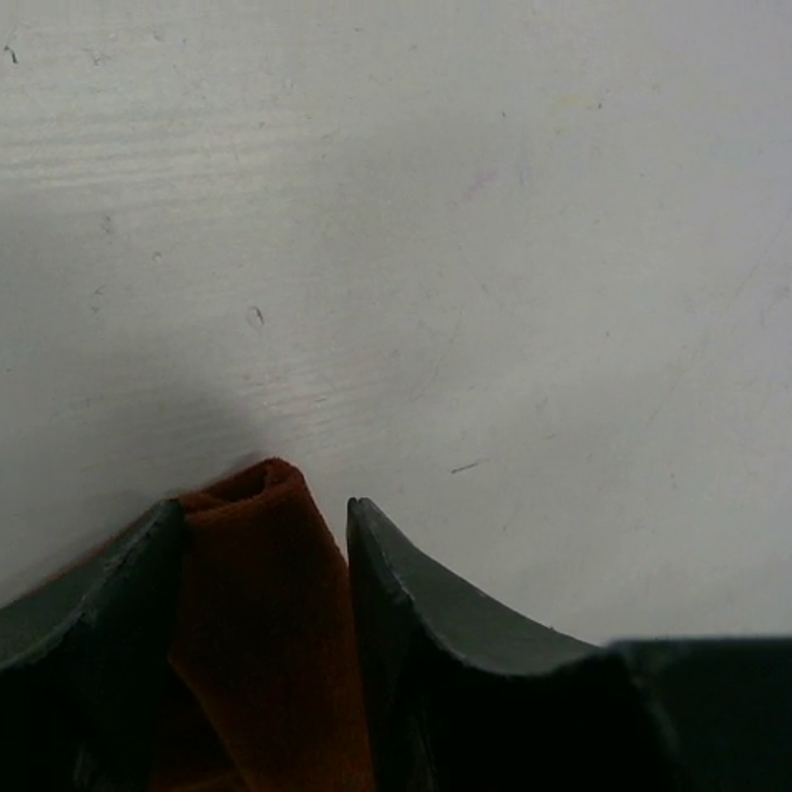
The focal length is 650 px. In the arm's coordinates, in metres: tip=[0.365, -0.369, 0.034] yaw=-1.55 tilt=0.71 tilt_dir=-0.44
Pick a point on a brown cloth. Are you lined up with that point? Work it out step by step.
Brown cloth: pixel (263, 716)
Going straight down, the gripper lands at: (244, 483)
Error right in the image ≈ 0.000 m
Error up in the image ≈ -0.057 m
Image right, in the arm's axes = (cos(yaw), sin(yaw)) = (cos(-1.55), sin(-1.55)) = (0.021, -1.000)
Image up, in the arm's axes = (-sin(yaw), cos(yaw)) = (1.000, 0.021)
Move = error right × image right + error up × image up = 0.000 × (0.021, -1.000) + (-0.057) × (1.000, 0.021) = (-0.057, -0.001) m
Target = tip + move = (0.365, -0.369) + (-0.057, -0.001) = (0.308, -0.370) m
Length of the move = √((-0.057)² + (-0.001)²) = 0.057 m
Lined up (within 0.02 m)? 0.057 ≥ 0.02, so no
